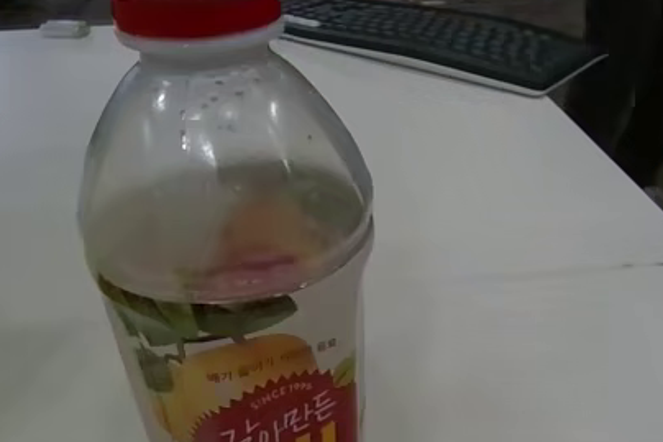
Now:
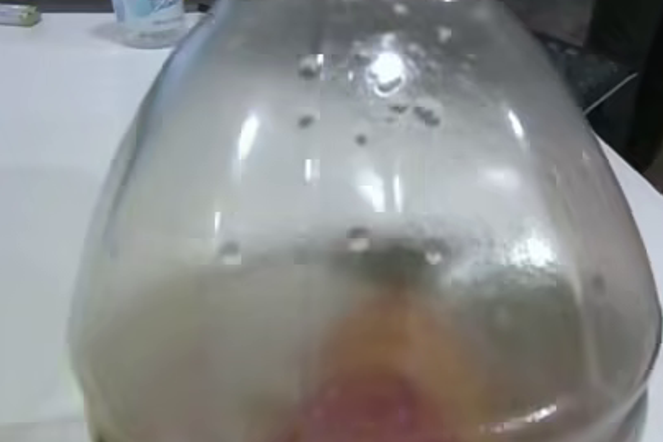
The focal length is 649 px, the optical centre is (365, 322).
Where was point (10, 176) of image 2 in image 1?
[68, 155]
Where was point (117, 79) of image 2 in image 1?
hidden
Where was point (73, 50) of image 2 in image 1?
[115, 55]
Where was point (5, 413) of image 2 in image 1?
[70, 313]
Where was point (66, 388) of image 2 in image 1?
hidden
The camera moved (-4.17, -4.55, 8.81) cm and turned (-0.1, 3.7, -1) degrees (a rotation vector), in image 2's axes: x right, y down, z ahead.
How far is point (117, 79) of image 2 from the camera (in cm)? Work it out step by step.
In image 1: hidden, so can't triangulate
Depth by eye ≈ 53.4 cm
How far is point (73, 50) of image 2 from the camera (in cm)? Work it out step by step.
In image 1: (115, 55)
Lens distortion: small
Corrected for the turn = (115, 55) rotated by (0.1, -3.7, 1) degrees = (70, 42)
Shift in y = 42 - 50 = -8 px, too small to triangulate
Depth by eye ≈ 58.9 cm
